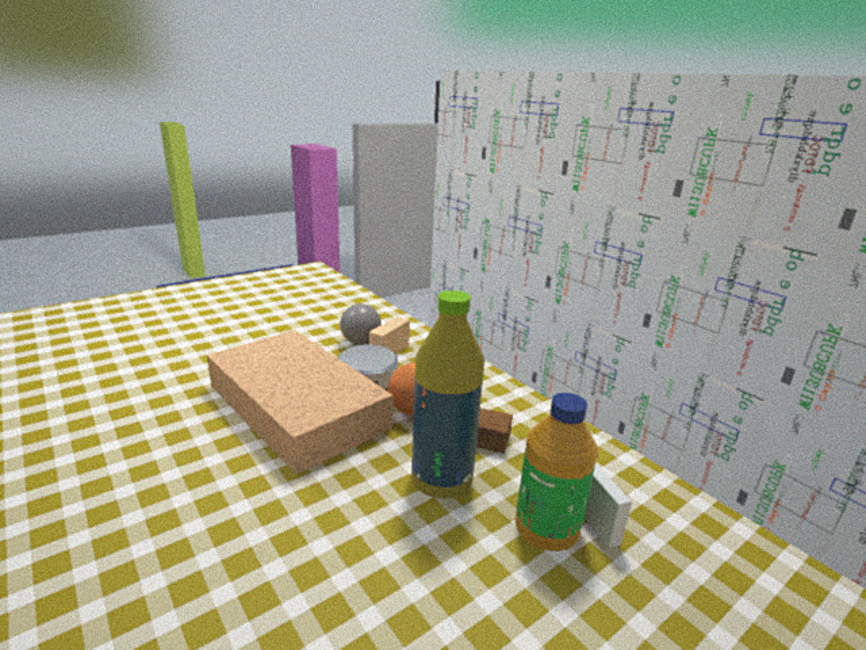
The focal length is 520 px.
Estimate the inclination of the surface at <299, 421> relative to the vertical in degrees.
Roughly 90°.
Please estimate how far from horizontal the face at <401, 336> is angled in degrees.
Roughly 90°.
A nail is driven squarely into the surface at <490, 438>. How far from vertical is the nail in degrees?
Roughly 89°.
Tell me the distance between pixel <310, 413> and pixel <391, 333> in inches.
Roughly 9.5 inches.
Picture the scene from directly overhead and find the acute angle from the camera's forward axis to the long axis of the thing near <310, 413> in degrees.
Roughly 44°.
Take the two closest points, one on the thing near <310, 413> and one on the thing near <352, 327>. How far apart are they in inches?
Roughly 2.9 inches.
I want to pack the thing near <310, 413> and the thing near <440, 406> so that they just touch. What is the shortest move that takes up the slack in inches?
Roughly 2.6 inches.
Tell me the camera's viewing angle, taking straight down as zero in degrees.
Roughly 66°.
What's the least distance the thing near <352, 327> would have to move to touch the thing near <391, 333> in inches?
Roughly 0.4 inches.
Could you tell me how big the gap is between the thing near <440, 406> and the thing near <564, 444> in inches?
Roughly 2.2 inches.
